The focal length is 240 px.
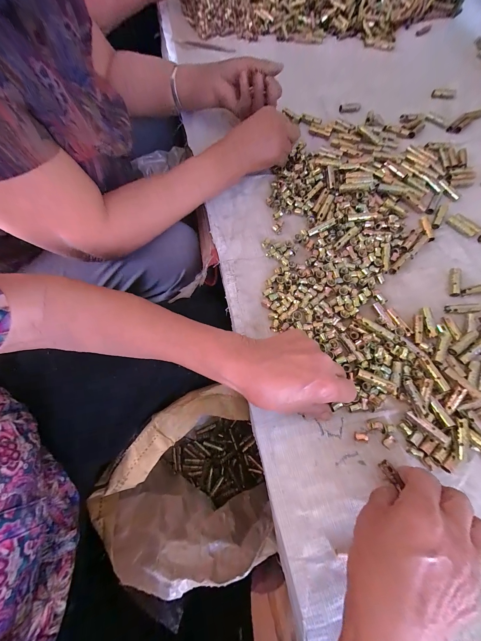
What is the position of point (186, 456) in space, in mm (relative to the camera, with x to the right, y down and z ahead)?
(-108, 272, 489)

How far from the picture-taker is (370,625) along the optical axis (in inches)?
6.24

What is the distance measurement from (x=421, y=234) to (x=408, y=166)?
136 millimetres

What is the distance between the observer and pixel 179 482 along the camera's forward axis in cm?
49.5

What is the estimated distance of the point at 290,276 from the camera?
343 mm

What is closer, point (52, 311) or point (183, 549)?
point (52, 311)

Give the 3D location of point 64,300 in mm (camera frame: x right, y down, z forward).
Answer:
(-178, -20, 246)

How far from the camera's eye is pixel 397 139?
17.45 inches

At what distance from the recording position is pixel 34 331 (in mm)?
239

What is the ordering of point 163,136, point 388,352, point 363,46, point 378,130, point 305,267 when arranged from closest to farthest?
point 388,352, point 305,267, point 378,130, point 163,136, point 363,46

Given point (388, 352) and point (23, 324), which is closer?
point (23, 324)

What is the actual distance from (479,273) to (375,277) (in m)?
0.154

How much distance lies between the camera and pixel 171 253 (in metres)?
0.376

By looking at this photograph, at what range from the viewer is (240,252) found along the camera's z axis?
1.187ft

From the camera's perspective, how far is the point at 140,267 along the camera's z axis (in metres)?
0.384

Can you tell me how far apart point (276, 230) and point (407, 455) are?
12.92 inches

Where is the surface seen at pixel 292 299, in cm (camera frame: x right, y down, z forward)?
(7.1, -2.9, 33.2)

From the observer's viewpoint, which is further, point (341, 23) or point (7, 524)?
point (341, 23)

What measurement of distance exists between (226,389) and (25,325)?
0.779ft

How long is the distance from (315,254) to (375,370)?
177 millimetres

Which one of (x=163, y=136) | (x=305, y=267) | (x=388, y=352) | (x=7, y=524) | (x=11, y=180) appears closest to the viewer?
(x=7, y=524)

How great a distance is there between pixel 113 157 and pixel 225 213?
0.177 m

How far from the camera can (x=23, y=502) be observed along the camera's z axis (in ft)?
0.691
